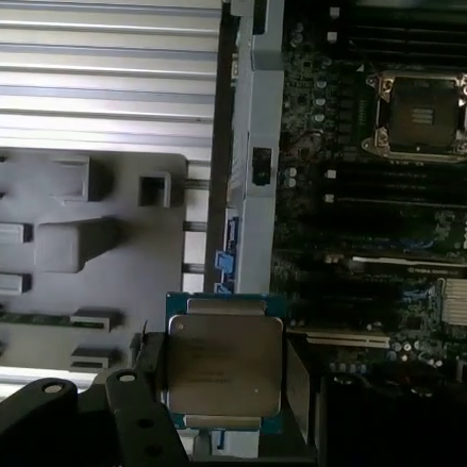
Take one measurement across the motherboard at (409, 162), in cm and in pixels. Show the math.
Actual size: about 31.0 cm
Edges: (399, 362), (417, 8)
Apparent size = sqrt((417 - 399)^2 + (362 - 8)^2) = 354 px
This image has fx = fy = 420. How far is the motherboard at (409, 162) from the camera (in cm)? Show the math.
Distance = focal length * actual size / apparent size = 420 * 31.0 / 354 = 36.8 cm
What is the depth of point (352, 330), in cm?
36.7
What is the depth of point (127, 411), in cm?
9.4
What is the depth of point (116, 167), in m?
0.39
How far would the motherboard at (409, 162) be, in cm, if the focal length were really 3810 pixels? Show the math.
Distance = focal length * actual size / apparent size = 3810 * 31.0 / 354 = 333.6 cm
